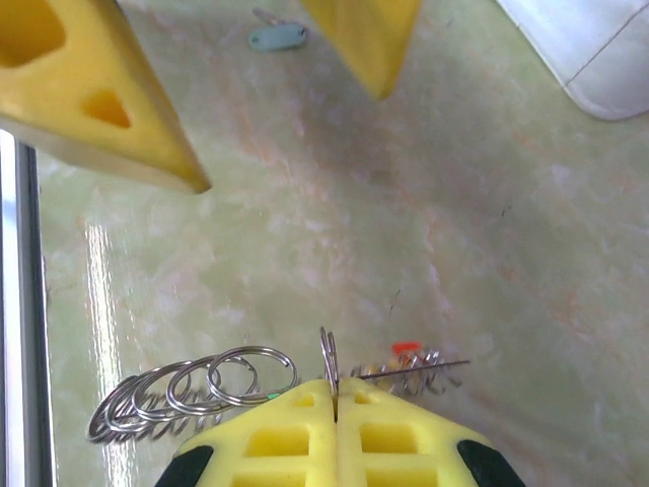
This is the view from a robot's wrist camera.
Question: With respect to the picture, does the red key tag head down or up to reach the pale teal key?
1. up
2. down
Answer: 1. up

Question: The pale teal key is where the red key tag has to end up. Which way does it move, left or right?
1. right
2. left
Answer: 2. left

